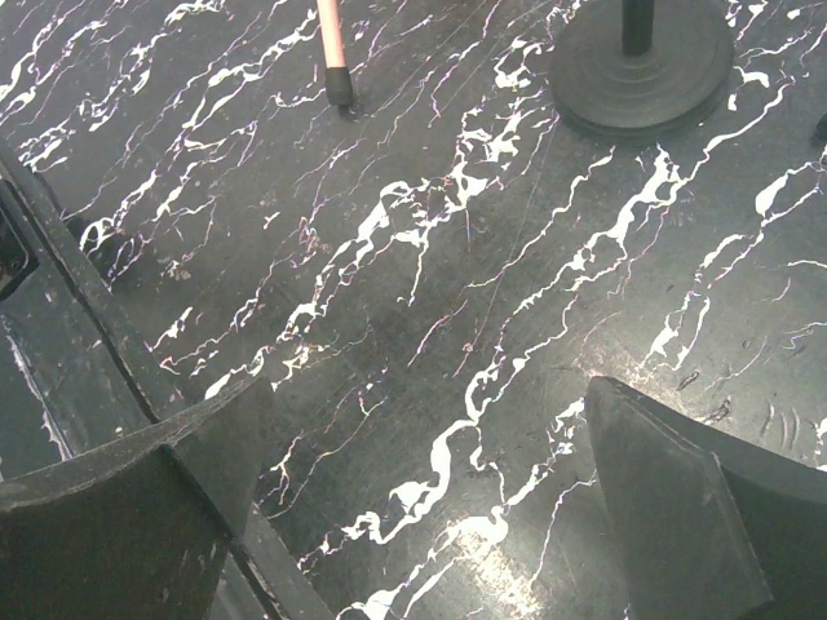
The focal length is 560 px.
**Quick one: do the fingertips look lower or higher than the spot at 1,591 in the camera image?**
Higher

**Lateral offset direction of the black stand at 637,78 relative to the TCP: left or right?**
Right

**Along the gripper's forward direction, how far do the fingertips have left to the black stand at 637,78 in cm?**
26 centimeters

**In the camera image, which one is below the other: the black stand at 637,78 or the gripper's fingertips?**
The gripper's fingertips

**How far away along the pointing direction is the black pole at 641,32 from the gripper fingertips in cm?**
25 centimeters

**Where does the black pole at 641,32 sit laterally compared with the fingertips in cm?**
Right: 13 centimeters

